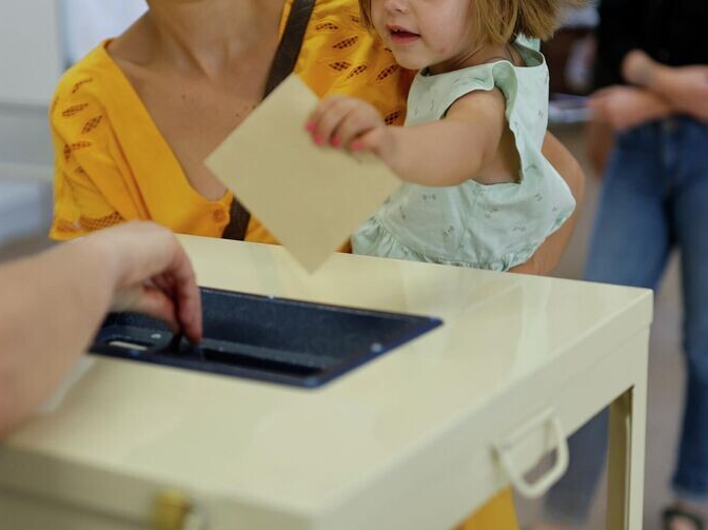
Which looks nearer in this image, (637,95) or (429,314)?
(429,314)

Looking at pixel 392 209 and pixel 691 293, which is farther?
pixel 691 293

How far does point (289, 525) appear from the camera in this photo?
0.57 metres

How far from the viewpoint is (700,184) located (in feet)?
7.47

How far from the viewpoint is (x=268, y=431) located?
2.17 feet

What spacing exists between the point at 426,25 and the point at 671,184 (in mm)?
1272

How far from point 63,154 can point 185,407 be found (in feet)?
2.42

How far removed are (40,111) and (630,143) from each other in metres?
1.39

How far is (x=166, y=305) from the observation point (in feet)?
2.79

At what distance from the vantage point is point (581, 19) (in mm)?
5960

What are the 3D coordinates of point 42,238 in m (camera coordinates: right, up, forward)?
(-1.07, 0.09, 4.29)

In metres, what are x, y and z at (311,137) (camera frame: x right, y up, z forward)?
(-0.03, 0.08, 0.80)

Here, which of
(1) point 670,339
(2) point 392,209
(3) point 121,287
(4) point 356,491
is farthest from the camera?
(1) point 670,339

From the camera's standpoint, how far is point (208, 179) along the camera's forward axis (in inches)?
53.4

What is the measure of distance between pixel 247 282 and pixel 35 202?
368cm

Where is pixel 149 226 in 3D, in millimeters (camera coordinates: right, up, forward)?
(-134, 26, 823)

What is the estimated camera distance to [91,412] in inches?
27.6

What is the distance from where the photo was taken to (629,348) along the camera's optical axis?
0.89 metres

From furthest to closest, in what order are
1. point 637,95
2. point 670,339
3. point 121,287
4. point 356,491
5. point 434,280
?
point 670,339 → point 637,95 → point 434,280 → point 121,287 → point 356,491

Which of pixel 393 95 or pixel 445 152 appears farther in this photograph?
pixel 393 95

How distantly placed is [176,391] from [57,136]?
723mm

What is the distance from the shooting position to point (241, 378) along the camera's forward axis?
2.45ft

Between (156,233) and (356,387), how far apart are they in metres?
0.18
